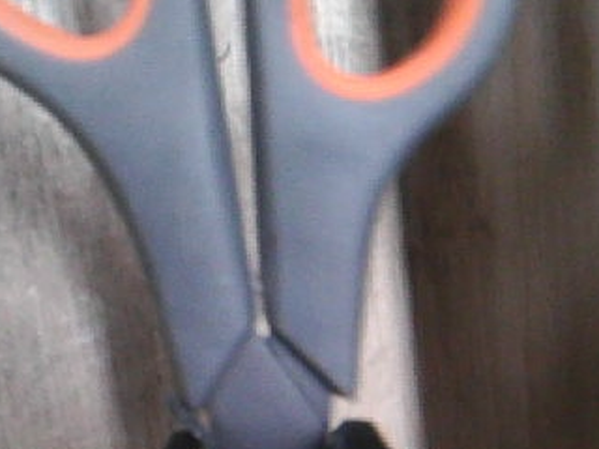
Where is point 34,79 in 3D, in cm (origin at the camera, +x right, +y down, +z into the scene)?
(-3.1, -1.7, 10.5)

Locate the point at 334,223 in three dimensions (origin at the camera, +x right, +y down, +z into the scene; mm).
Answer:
(4, 0, 109)

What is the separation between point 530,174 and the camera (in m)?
0.218

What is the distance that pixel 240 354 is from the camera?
0.107 meters

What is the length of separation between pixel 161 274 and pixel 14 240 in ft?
0.192

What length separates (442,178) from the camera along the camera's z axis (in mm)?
205

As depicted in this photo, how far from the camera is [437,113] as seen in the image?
0.114 m

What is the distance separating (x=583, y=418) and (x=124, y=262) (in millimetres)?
130

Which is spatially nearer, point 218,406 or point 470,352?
point 218,406

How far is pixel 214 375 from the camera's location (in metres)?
0.106

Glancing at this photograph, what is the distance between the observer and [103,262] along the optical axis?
16.4cm

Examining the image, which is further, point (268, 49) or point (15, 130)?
point (15, 130)

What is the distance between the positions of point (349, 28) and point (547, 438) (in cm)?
11.2

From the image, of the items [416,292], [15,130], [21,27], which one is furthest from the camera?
[416,292]

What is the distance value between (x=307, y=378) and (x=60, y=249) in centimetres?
6.8

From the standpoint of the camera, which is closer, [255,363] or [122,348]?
[255,363]

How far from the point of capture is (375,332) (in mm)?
197

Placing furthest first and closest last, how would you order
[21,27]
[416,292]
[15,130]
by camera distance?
[416,292] > [15,130] > [21,27]

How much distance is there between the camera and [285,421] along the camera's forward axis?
0.106 meters

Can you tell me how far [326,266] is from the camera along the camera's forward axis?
10.9cm

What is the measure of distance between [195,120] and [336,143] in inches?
0.66

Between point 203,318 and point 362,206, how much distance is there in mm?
23

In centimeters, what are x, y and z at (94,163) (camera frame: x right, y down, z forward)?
(-2.4, -0.7, 10.7)
